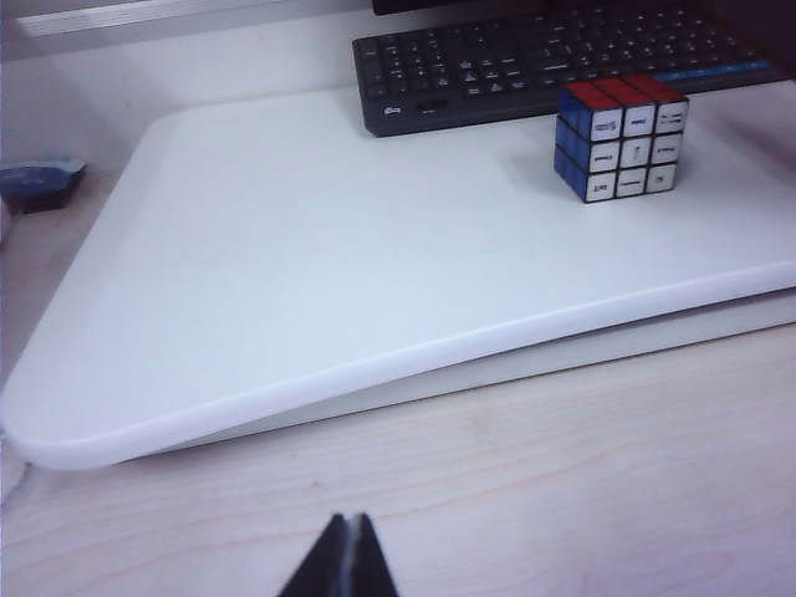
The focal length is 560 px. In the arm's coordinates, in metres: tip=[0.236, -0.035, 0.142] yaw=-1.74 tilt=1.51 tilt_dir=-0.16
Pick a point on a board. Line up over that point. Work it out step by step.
Board: at (310, 273)
Going straight down, the gripper lands: below the picture
Error right in the picture ≈ -0.057 m
Error up in the picture ≈ 0.221 m
Picture right, in the arm's axes = (cos(yaw), sin(yaw)) = (cos(-1.74), sin(-1.74)) = (-0.168, -0.986)
Picture up, in the arm's axes = (-sin(yaw), cos(yaw)) = (0.986, -0.168)
Move = error right × picture right + error up × picture up = -0.057 × (-0.168, -0.986) + 0.221 × (0.986, -0.168) = (0.227, 0.019) m
Goal = tip + move = (0.236, -0.035) + (0.227, 0.019) = (0.463, -0.016) m
Length of the move = √(0.227² + 0.019²) = 0.228 m
Already lined up (within 0.02 m)? 0.228 ≥ 0.02, so no
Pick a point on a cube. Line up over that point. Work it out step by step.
Cube: at (620, 139)
Going straight down, the gripper lands: below the picture
Error right in the picture ≈ 0.128 m
Error up in the picture ≈ 0.274 m
Picture right, in the arm's axes = (cos(yaw), sin(yaw)) = (cos(-1.74), sin(-1.74)) = (-0.168, -0.986)
Picture up, in the arm's axes = (-sin(yaw), cos(yaw)) = (0.986, -0.168)
Move = error right × picture right + error up × picture up = 0.128 × (-0.168, -0.986) + 0.274 × (0.986, -0.168) = (0.249, -0.172) m
Goal = tip + move = (0.236, -0.035) + (0.249, -0.172) = (0.485, -0.207) m
Length of the move = √(0.249² + (-0.172)²) = 0.303 m
Already lined up (within 0.02 m)? 0.303 ≥ 0.02, so no
